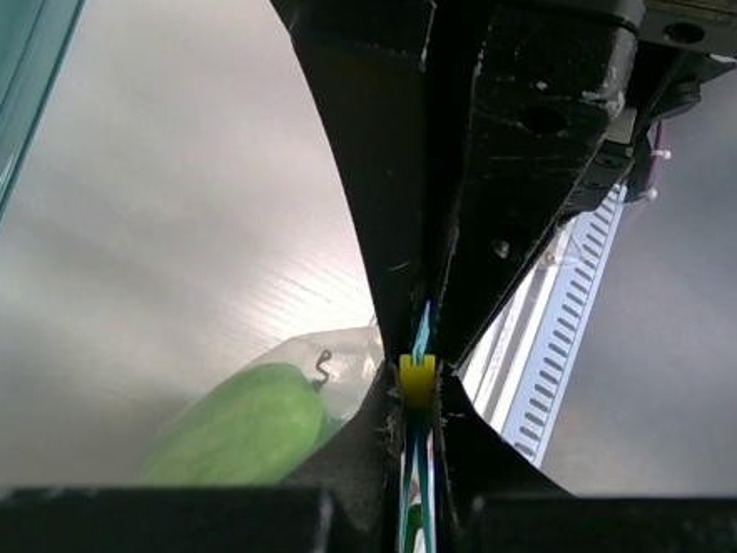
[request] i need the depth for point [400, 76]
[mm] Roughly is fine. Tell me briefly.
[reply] Roughly 108 millimeters.
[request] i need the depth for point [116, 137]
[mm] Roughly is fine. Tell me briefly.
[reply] Roughly 381 millimeters.
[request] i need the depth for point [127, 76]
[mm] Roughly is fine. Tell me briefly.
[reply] Roughly 391 millimeters.
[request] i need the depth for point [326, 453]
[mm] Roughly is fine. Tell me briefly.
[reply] Roughly 93 millimeters.
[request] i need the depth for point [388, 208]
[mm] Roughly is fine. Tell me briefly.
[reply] Roughly 135 millimeters.
